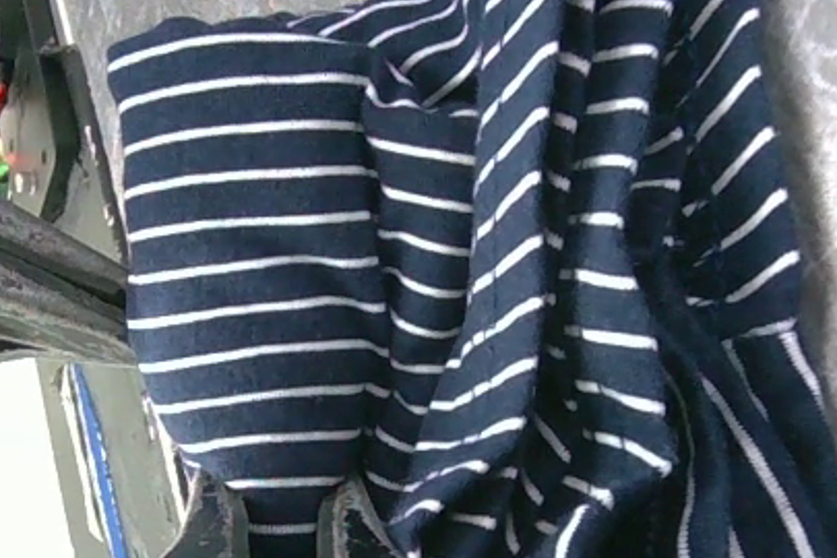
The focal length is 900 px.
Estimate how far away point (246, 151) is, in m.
0.123
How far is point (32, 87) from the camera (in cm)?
34.8
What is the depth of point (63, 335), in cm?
14.5
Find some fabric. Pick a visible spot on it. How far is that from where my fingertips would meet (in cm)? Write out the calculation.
Where the fingertips would meet: pixel (293, 486), depth ≈ 15.0 cm
Fabric: pixel (463, 218), depth ≈ 12.2 cm
Forward = object depth - fingertip depth = 12.2 - 15.0 = -2.8 cm
Right of the fingertips ≈ 2.3 cm
Down from the fingertips ≈ -4.0 cm
Total distance = √(forward² + right² + down²) = √((-2.8)² + 2.3² + (-4.0)²) = 5.4 cm
